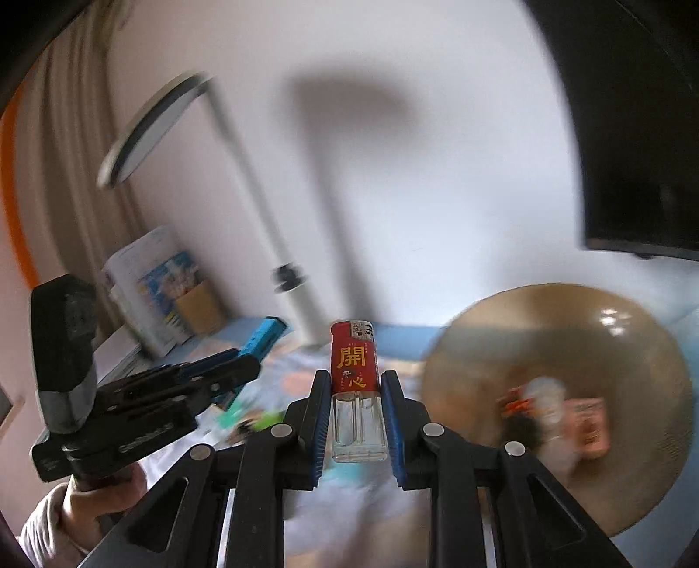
Question: So how far away from us is the surface at (488, 278) in this picture, in mm?
Answer: Estimated at 323 mm.

Question: Give the depth of the surface at (232, 473) relative to the camera. Measure in mm.
Answer: The surface at (232, 473) sits about 60 mm away.

Question: Taking the surface at (553, 133) as the closer one, how much farther is the surface at (365, 142), in mm?
Answer: Just about 113 mm.

Question: How far is the surface at (264, 391) from where the picture was taken, in mm?
Answer: Somewhere near 356 mm.

